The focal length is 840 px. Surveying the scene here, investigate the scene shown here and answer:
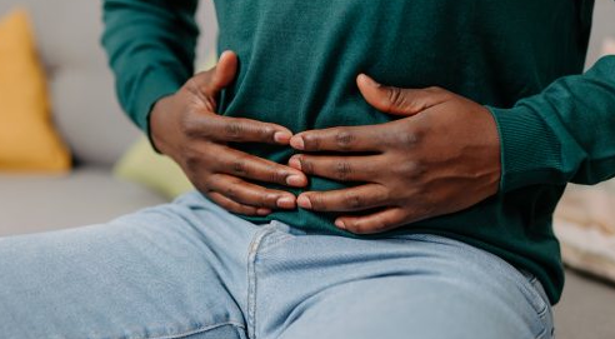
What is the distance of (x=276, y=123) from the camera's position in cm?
84

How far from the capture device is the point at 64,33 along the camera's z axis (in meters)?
2.29

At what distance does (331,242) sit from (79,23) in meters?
1.68

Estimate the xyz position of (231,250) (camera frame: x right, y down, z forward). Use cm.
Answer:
(-7, 8, 81)

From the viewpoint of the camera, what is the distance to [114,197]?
69.8 inches

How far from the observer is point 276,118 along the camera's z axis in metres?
0.84

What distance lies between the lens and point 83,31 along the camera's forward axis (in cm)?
225

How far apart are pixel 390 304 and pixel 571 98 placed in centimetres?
27

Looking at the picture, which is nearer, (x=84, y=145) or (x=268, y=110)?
(x=268, y=110)

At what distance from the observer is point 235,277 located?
2.60ft

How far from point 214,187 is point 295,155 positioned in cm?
11

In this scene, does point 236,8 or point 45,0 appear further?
point 45,0

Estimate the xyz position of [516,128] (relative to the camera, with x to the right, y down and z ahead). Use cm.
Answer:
(18, -4, 75)

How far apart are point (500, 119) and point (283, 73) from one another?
21 cm

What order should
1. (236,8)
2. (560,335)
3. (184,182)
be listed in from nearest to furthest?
(236,8) → (560,335) → (184,182)

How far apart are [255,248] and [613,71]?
0.36 meters

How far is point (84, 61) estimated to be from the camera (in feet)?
7.36

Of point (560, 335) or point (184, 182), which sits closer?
point (560, 335)

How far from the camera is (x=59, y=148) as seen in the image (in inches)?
84.6

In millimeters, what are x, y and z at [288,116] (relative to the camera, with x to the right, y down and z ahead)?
(-19, -52, 831)

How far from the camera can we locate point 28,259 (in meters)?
0.78

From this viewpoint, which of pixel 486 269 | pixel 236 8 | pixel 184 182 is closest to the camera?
pixel 486 269

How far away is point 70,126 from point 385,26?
157 cm
